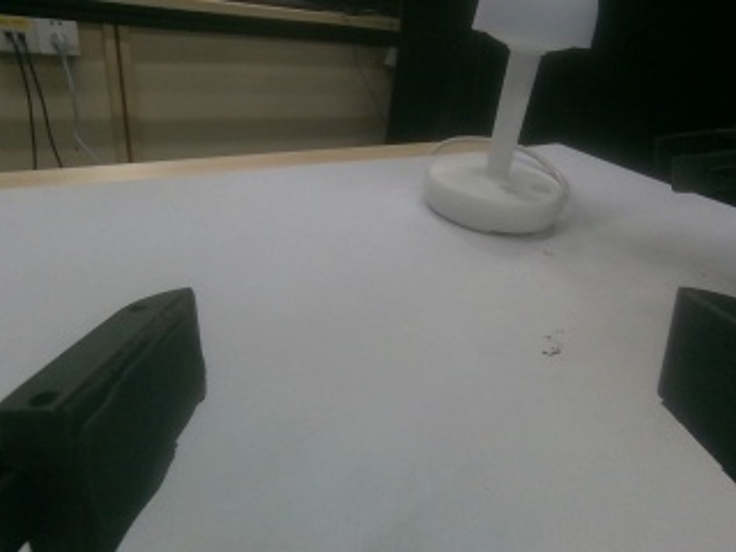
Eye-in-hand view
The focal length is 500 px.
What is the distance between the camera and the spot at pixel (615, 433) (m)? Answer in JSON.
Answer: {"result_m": 0.221}
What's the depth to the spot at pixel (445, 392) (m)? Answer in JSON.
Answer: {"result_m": 0.232}
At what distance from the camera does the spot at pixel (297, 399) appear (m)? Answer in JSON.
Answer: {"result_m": 0.217}
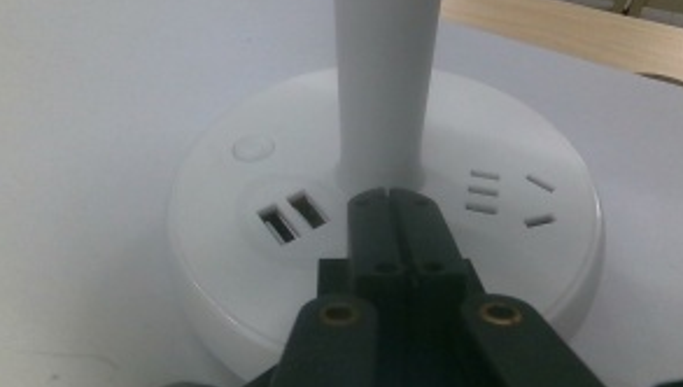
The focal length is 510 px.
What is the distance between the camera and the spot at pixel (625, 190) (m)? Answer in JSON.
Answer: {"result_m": 0.173}
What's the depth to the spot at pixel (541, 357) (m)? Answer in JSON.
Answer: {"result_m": 0.060}
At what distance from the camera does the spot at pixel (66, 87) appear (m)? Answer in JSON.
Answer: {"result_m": 0.226}
